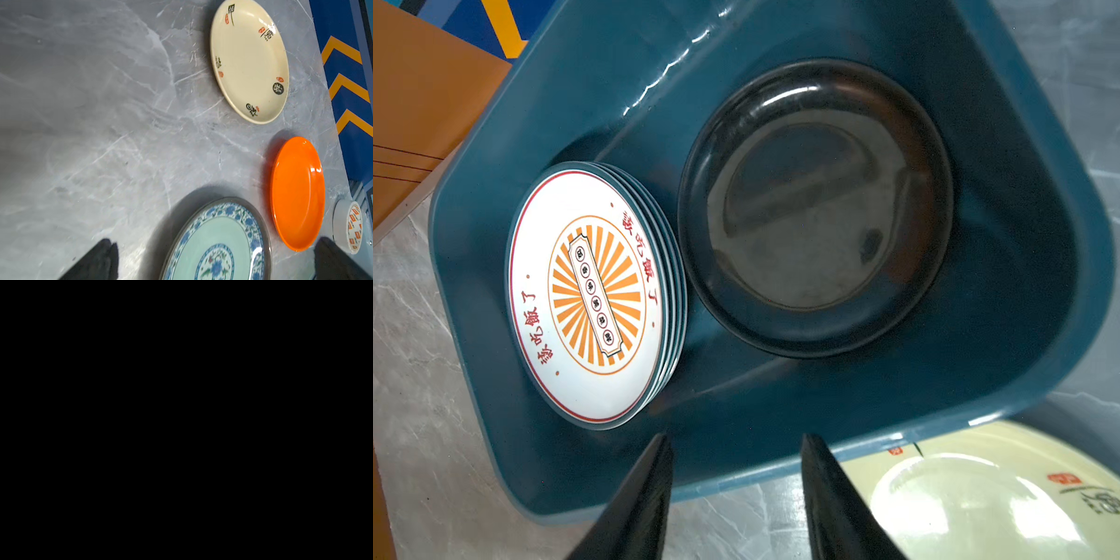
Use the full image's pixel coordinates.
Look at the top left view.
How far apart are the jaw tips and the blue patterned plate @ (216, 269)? 16.5 cm from the fingertips.
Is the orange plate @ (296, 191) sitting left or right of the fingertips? Right, no doubt.
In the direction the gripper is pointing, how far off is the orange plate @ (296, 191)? Estimated 20.0 cm.
